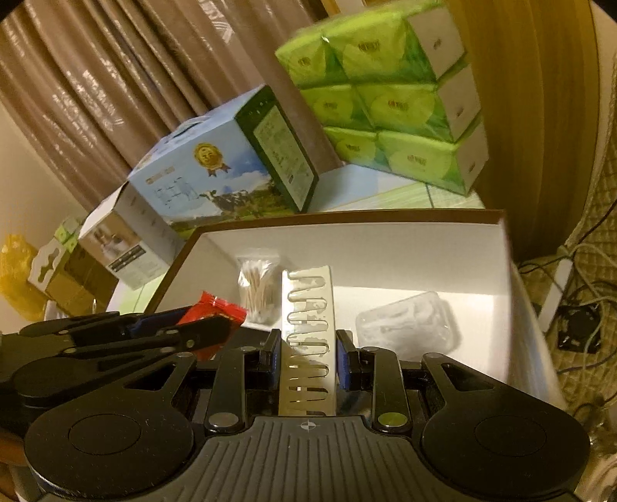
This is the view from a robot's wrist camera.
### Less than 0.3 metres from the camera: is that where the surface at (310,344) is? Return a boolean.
true

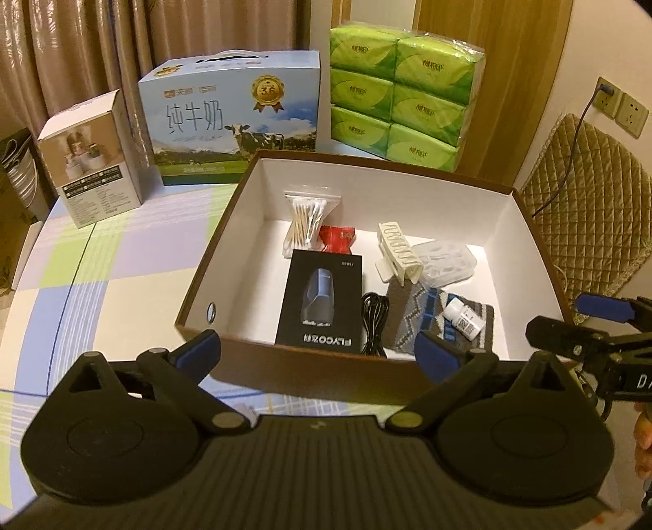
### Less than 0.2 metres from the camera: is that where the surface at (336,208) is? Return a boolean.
false

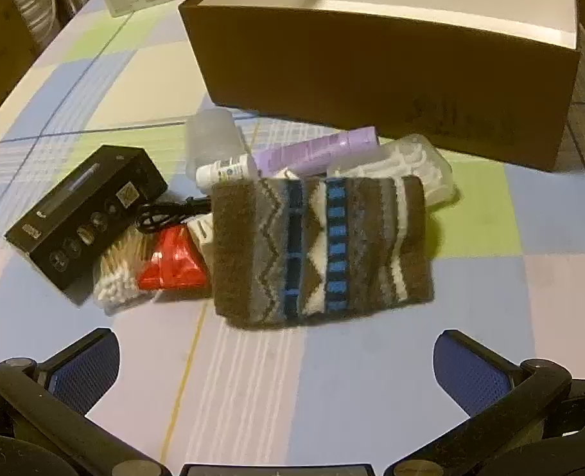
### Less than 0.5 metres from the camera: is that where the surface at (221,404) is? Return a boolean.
true

